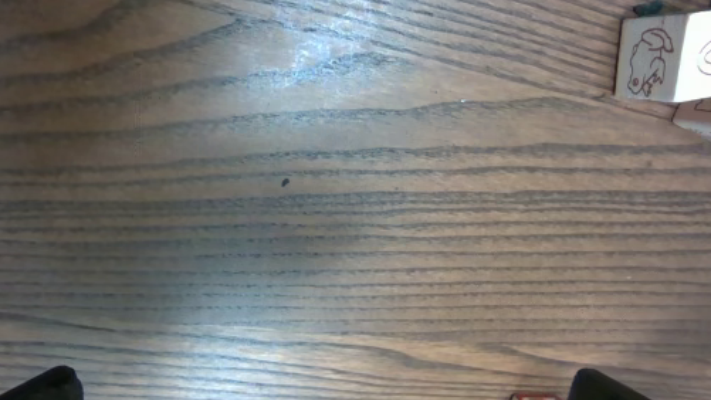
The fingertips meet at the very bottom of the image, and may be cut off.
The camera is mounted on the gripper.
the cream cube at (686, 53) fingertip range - 176 mm
